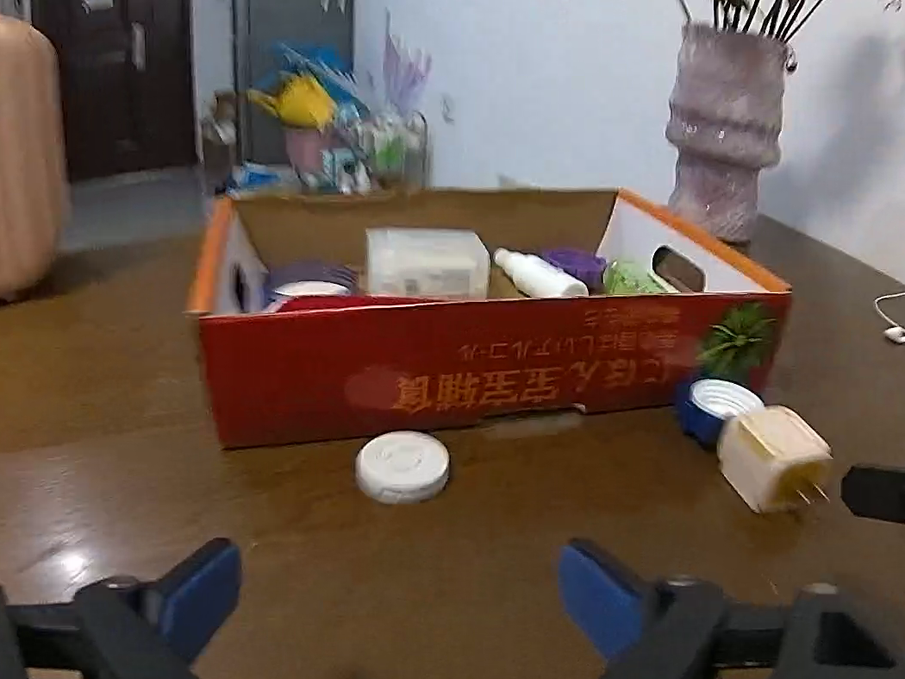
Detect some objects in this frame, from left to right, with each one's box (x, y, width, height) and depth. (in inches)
- red cardboard box: [189, 190, 601, 258]; 11.5 in
- purple tape roll: [265, 260, 93, 45]; 18.9 in
- white round disc: [356, 431, 94, 73]; 11.3 in
- white box: [366, 228, 124, 72]; 17.2 in
- white bottle: [494, 248, 94, 50]; 18.0 in
- purple tape roll: [539, 248, 68, 45]; 18.9 in
- gray flower vase: [666, 23, 121, 220]; 22.8 in
- blue tape roll: [675, 379, 89, 71]; 12.1 in
- cream plastic cube: [718, 406, 114, 106]; 10.2 in

